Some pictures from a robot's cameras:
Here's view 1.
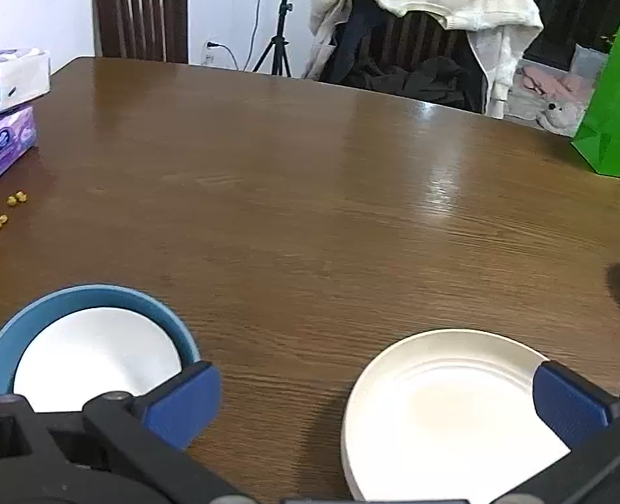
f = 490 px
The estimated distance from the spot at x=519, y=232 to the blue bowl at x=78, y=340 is 48 centimetres.
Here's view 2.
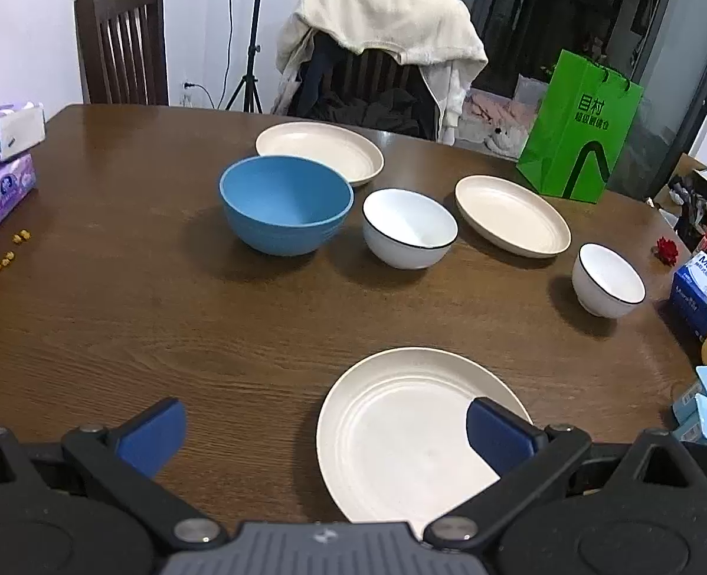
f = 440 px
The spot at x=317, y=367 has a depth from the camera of 40 centimetres.
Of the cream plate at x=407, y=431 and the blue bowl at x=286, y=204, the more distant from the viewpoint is the blue bowl.
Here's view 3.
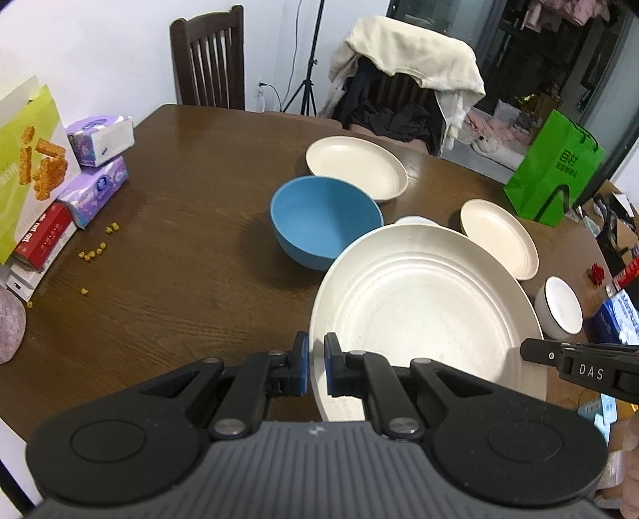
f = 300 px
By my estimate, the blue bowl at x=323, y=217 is 44 centimetres from the camera.
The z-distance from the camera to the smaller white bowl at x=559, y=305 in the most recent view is 42 centimetres.
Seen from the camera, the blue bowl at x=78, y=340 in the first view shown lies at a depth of 31 centimetres.
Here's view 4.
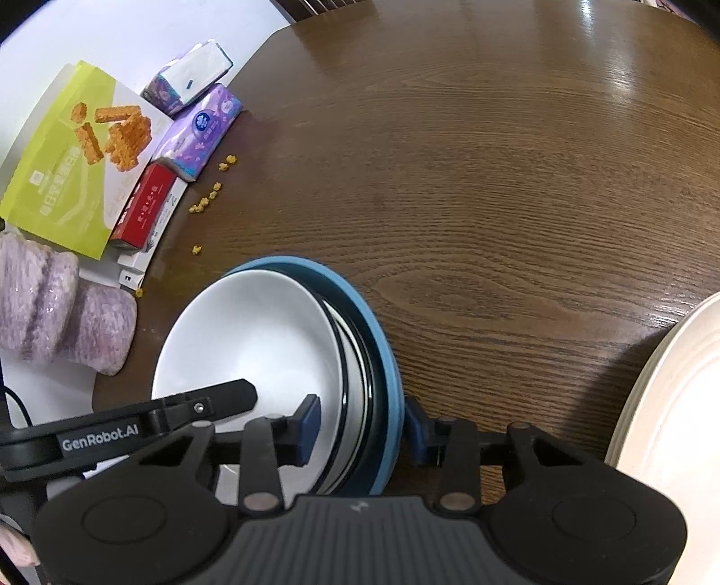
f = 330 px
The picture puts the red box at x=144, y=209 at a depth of 32 centimetres.
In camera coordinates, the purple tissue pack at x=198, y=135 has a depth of 34 centimetres.
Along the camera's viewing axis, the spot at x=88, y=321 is 28 centimetres out.
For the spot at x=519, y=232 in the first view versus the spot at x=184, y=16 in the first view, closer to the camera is the spot at x=519, y=232 in the first view.
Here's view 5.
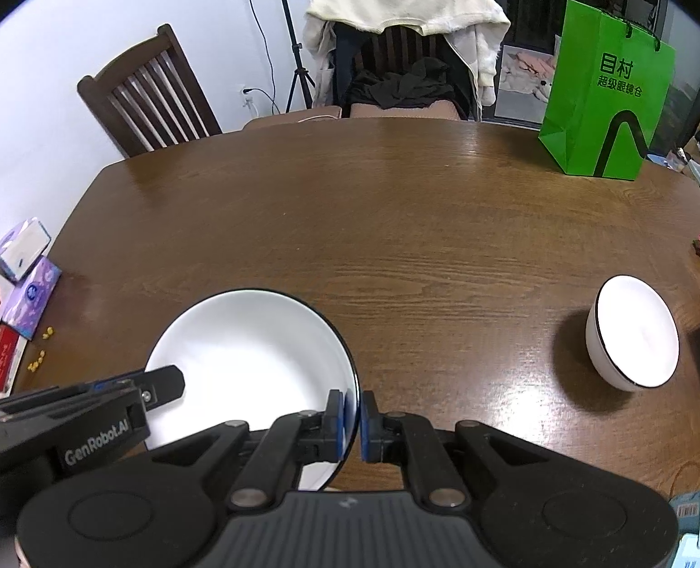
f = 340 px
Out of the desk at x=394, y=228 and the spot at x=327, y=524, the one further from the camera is the desk at x=394, y=228.
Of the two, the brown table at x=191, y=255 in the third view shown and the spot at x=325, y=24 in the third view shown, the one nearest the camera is the brown table at x=191, y=255 in the third view shown.
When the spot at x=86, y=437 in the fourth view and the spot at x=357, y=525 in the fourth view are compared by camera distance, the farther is the spot at x=86, y=437 in the fourth view.
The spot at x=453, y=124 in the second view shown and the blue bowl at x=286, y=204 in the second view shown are 116 centimetres apart.
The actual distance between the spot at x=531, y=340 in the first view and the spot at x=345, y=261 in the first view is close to 19 centimetres.
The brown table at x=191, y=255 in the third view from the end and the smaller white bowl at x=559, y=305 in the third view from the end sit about 64 centimetres from each other.
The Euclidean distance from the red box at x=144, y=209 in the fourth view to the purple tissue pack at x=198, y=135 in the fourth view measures 12 centimetres.
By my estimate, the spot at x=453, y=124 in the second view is 149 centimetres from the camera.
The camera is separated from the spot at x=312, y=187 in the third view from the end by 42 centimetres.
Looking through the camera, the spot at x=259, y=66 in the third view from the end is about 128 centimetres away.
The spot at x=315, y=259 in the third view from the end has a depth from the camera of 35 centimetres.
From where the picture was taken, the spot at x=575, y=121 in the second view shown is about 68 centimetres away.
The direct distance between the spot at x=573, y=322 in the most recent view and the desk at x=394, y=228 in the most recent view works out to 23 centimetres.
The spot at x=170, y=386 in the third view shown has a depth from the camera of 8 centimetres.
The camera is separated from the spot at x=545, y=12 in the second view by 313 centimetres.
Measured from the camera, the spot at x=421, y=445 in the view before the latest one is 10 centimetres away.
